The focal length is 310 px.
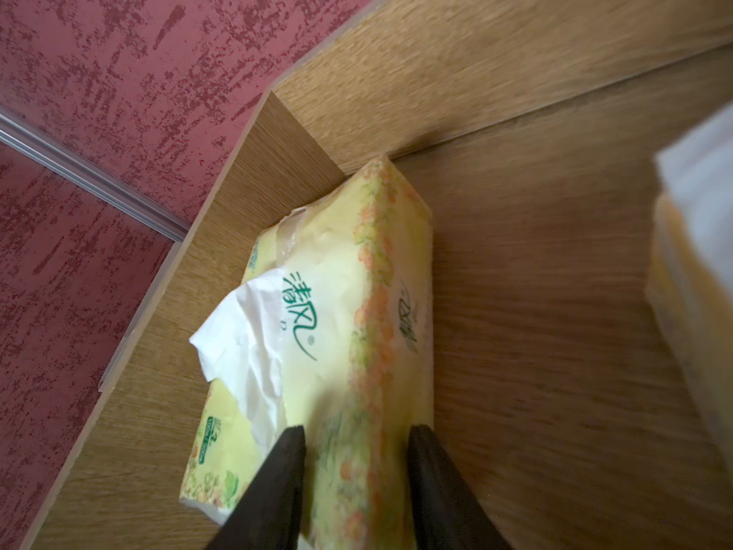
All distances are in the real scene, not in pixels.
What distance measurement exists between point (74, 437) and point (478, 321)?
25.11 inches

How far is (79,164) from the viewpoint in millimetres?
482

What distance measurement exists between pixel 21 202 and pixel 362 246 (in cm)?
62.6

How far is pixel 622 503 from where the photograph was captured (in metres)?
0.087

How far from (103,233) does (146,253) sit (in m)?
0.071

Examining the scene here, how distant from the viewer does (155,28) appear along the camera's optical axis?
27.5 cm

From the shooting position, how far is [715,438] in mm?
82

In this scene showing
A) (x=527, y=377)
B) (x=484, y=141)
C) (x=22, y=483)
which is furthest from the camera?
(x=22, y=483)

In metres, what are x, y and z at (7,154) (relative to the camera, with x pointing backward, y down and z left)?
(-0.434, -0.169, 0.542)

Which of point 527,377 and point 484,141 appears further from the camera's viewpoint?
point 484,141

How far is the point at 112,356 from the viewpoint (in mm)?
462

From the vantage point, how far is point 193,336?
5.73 inches

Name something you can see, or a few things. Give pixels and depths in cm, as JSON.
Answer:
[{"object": "yellow pack", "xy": [336, 305], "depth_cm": 11.1}]

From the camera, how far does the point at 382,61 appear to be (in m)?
0.162

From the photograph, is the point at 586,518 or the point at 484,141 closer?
the point at 586,518

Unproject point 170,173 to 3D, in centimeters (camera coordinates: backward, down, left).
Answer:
(-47.8, -15.3, 31.7)

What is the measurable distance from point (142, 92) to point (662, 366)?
0.482 metres

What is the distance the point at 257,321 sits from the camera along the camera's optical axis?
0.133m
